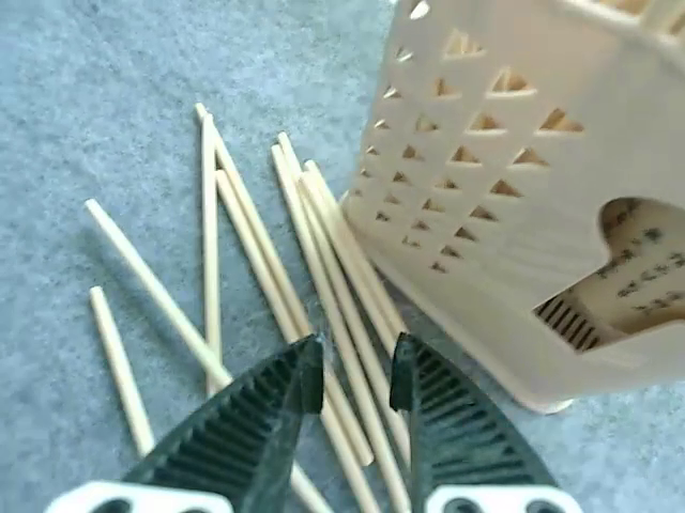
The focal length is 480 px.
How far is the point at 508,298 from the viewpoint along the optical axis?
0.178m

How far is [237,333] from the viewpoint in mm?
207

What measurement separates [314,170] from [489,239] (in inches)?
4.35

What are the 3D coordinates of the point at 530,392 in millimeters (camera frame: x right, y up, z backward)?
(77, -60, -212)

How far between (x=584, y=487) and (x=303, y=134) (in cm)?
21.6

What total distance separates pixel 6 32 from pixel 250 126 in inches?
5.37

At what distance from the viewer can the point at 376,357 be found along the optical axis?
0.695ft

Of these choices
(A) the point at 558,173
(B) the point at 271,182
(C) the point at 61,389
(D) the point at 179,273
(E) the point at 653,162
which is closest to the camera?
(E) the point at 653,162

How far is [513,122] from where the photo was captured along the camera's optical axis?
0.125 meters

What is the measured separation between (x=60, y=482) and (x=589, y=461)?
0.213 m

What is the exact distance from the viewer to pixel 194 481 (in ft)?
0.256

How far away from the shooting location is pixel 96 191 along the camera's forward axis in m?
0.222

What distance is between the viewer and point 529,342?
0.187 meters

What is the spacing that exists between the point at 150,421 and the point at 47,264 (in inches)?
3.17

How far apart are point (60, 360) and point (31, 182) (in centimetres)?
8.5

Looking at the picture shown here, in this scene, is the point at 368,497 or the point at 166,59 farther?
the point at 166,59

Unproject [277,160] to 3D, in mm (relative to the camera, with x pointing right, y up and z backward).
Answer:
(-39, 49, -243)

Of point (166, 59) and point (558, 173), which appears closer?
point (558, 173)

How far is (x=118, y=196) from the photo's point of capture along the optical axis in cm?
22.3

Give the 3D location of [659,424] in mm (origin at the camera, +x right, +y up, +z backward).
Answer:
(144, -80, -229)

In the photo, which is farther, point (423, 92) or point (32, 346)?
point (32, 346)

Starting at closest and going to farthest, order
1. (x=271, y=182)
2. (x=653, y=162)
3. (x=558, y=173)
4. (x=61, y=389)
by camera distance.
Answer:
(x=653, y=162) → (x=558, y=173) → (x=61, y=389) → (x=271, y=182)

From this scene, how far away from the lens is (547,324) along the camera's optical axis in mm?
172
